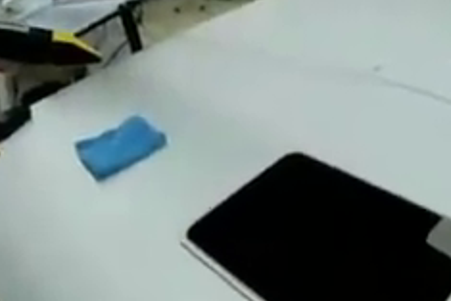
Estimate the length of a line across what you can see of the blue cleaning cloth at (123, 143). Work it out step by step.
Actual span ≈ 10.6 cm
Edge pixels: (82, 164), (155, 128)
Span in the image = √((155 − 82)² + (164 − 128)²) = 81 px
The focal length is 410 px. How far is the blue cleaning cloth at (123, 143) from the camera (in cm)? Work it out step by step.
Distance = focal length × actual span / span in the image = 410 × 10.6 / 81 = 53.7 cm
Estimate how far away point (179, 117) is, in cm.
56.7
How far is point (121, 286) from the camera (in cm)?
33.0
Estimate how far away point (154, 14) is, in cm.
383.1
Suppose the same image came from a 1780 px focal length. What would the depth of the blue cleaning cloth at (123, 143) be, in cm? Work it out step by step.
Distance = focal length × actual span / span in the image = 1780 × 10.6 / 81 = 232.9 cm
